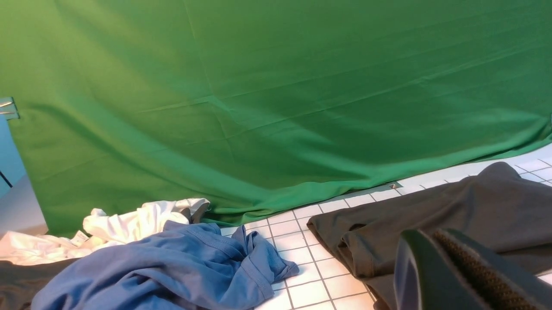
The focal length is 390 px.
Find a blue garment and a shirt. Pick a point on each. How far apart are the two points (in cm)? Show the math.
Blue garment: pixel (172, 266), depth ≈ 44.1 cm
Shirt: pixel (431, 215), depth ≈ 52.4 cm
Gap in the image plane ≈ 32.8 cm
Depth gap = 52.4 - 44.1 = 8.3 cm
Distance = √(gap in the image plane² + depth gap²) = √(32.8² + 8.3²) = 33.8 cm
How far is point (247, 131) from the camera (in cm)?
67.2
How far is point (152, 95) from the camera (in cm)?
63.1
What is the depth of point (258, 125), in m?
0.674
